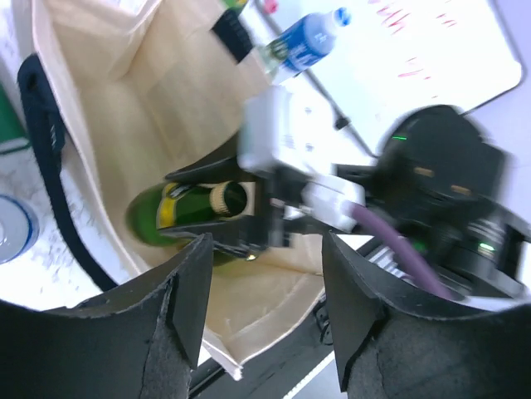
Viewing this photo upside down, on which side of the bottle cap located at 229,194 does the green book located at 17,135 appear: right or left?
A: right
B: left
A
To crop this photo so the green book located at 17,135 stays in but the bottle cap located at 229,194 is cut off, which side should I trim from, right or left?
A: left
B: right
B
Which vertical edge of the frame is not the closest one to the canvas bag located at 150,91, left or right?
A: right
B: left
A
